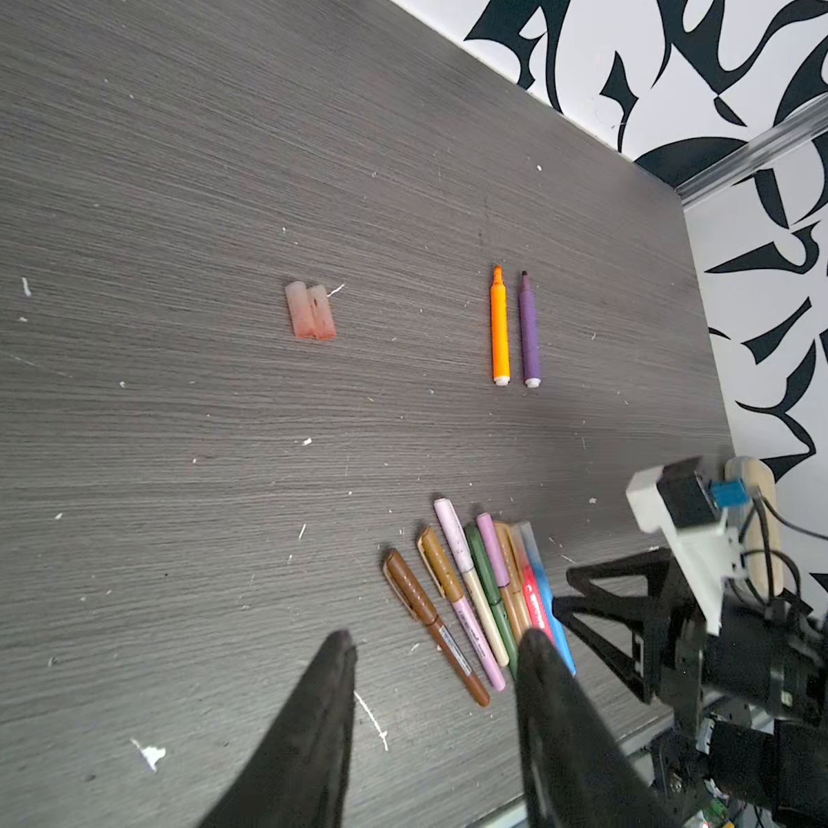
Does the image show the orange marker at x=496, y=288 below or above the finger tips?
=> above
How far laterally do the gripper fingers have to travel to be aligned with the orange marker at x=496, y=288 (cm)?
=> right 7.1cm
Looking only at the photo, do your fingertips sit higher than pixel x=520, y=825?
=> yes
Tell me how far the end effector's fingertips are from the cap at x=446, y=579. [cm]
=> 27.8cm
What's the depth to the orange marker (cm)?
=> 47.4cm
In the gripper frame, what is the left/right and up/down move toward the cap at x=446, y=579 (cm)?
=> right 1.4cm, then down 19.2cm
